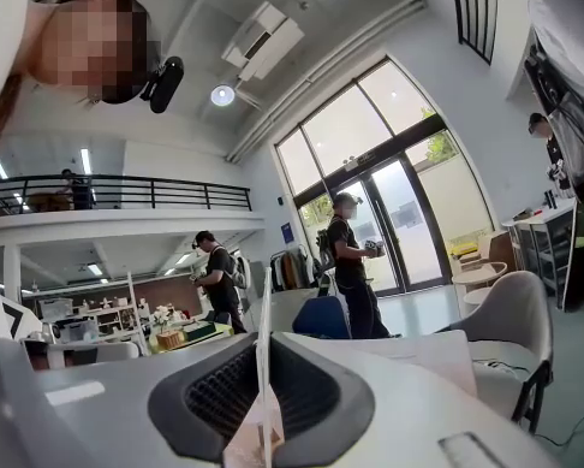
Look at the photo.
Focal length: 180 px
[INFO] the spot at [240, 280] distance from viewpoint: 219 centimetres
[INFO] depth to the spot at [418, 267]: 297 centimetres
[INFO] depth of the spot at [310, 237]: 436 centimetres
[INFO] the spot at [273, 235]-the spot at [310, 307] closer to camera: The spot at [310, 307]
[INFO] sensor-to-spot at [313, 273] distance: 352 centimetres
[INFO] spatial distance the spot at [310, 237] to the spot at [310, 307]: 314 centimetres
